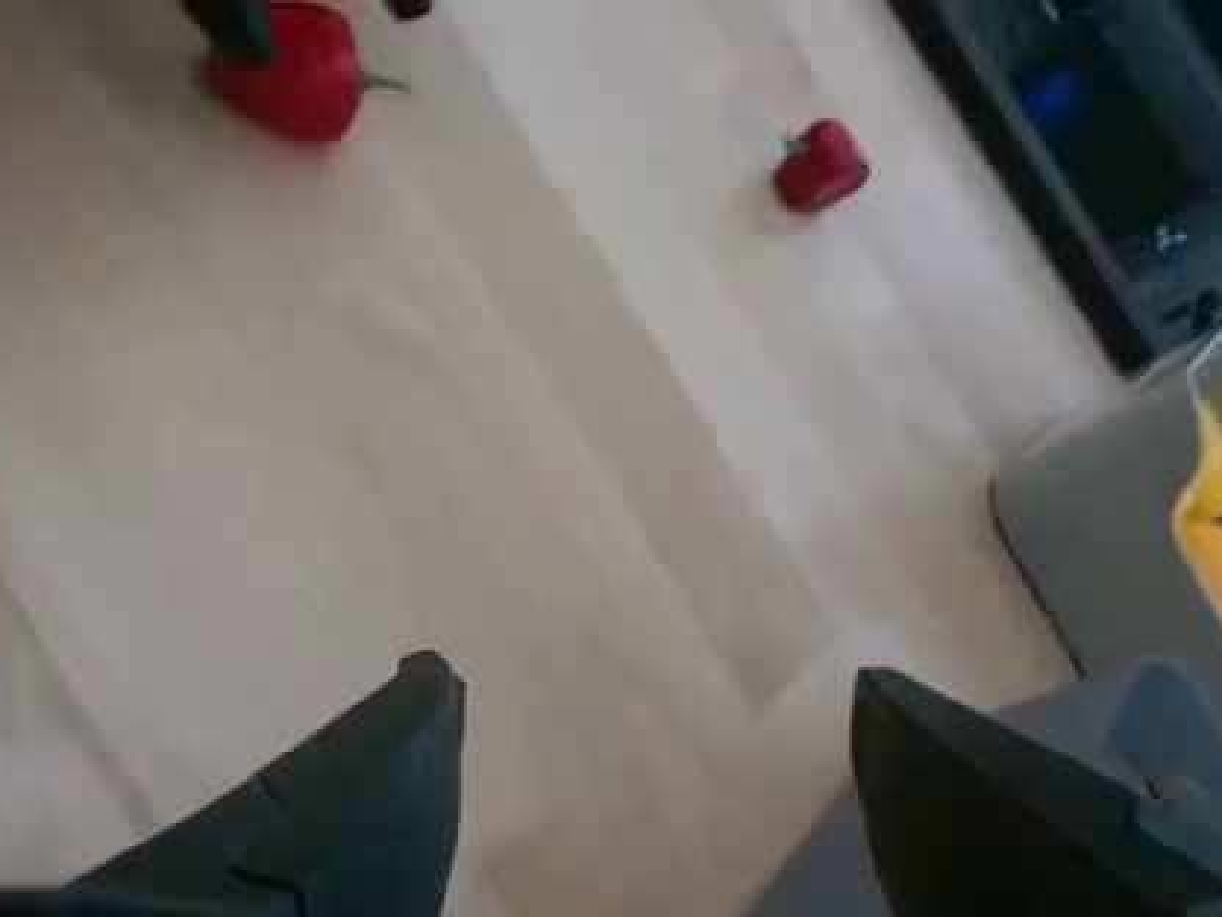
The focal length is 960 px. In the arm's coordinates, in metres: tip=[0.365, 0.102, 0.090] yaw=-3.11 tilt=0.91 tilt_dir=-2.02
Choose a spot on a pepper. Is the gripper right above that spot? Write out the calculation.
Pepper: pixel (821, 174)
Spot straight below the gripper: (370, 806)
Gap right in the picture: about 0.147 m
Gap up in the picture: about 0.236 m
Picture right, in the arm's axes = (cos(yaw), sin(yaw)) = (cos(-3.11), sin(-3.11)) = (-1.000, -0.032)
Picture up, in the arm's axes = (-sin(yaw), cos(yaw)) = (0.032, -1.000)
Move = gap right * picture right + gap up * picture up = 0.147 * (-1.000, -0.032) + 0.236 * (0.032, -1.000) = (-0.139, -0.241) m
Goal = tip + move = (0.365, 0.102) + (-0.139, -0.241) = (0.226, -0.139) m
Length of the move = sqrt((-0.139)^2 + (-0.241)^2) = 0.278 m
Lined up (within 0.02 m)? 0.278 >= 0.02, so no
